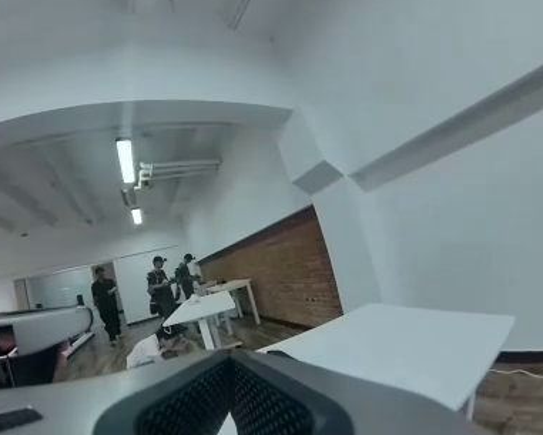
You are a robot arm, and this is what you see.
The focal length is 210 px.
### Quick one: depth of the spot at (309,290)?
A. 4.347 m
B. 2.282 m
B. 2.282 m

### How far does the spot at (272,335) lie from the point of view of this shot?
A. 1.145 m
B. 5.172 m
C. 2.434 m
C. 2.434 m

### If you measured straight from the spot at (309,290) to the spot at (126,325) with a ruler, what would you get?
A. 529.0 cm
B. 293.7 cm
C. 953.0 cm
A. 529.0 cm

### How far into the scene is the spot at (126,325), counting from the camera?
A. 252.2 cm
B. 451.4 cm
B. 451.4 cm

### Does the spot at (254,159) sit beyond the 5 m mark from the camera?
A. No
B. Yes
A. No

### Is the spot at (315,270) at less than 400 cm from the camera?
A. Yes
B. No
A. Yes

